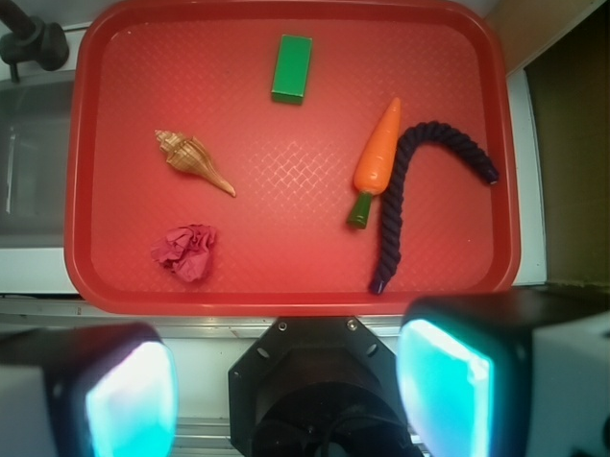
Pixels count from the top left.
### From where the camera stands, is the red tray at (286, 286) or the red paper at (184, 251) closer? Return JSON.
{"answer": "red paper"}

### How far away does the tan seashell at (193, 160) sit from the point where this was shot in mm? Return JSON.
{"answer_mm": 257}

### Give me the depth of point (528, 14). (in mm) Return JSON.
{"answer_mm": 265}

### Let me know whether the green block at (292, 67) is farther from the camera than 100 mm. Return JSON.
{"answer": true}

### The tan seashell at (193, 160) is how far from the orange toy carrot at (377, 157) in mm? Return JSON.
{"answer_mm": 155}

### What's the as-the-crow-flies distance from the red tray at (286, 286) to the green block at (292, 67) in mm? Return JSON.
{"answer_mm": 198}

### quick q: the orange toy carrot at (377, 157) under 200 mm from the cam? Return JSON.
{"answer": false}

